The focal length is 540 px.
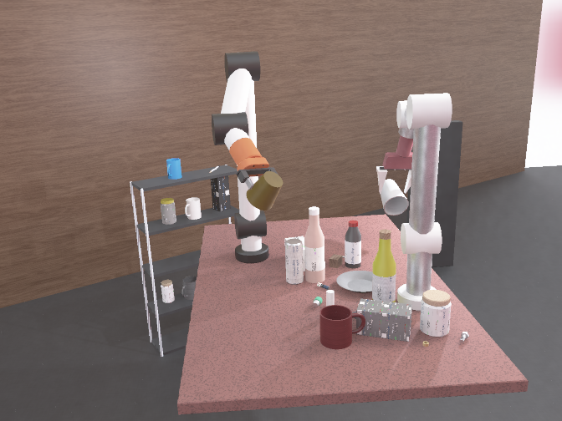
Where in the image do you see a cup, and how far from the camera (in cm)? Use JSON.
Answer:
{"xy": [395, 203], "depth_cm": 191.7}

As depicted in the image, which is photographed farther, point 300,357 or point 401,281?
point 401,281

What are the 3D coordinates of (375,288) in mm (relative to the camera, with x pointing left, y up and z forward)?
(-248, -207, 1431)

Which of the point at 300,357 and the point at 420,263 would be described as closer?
the point at 300,357

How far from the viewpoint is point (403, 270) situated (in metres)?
1.712

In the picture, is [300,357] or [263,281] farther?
[263,281]

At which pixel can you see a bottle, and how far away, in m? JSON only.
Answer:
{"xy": [314, 249], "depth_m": 1.608}

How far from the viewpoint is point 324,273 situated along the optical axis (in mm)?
1706

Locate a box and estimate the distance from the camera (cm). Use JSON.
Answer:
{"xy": [385, 319], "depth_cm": 132.2}

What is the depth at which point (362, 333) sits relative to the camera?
1.352 m

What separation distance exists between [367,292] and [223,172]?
56.01 inches

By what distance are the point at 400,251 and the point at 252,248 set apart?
0.508m

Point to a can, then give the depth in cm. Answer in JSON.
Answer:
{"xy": [293, 261], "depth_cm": 160.7}

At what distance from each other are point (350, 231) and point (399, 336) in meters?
0.457

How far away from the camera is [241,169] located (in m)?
1.439

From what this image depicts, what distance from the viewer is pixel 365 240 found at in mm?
1959

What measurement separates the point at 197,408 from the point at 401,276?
0.796 meters

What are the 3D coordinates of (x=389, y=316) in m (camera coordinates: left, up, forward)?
(-0.262, -0.257, 1.315)

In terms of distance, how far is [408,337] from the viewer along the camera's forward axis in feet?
4.322

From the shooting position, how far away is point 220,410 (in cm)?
113.3

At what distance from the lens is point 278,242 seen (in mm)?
1971
